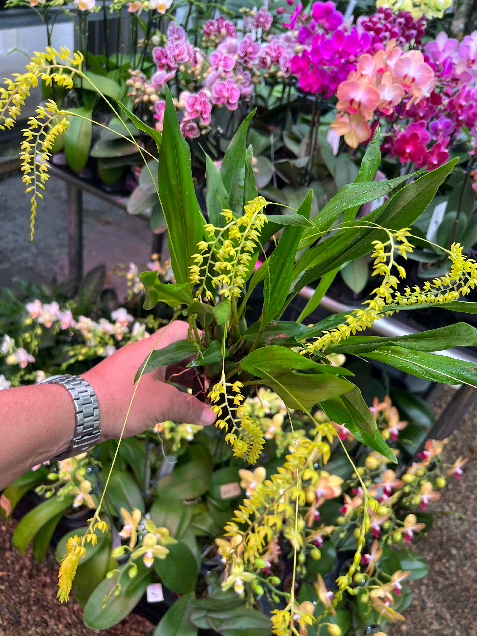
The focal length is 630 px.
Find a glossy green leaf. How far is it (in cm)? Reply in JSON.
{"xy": [179, 195], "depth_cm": 51.4}
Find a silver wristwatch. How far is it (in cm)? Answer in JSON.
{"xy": [81, 413], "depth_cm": 58.6}
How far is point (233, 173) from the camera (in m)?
0.57
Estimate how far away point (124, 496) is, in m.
0.80
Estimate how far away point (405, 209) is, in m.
0.49
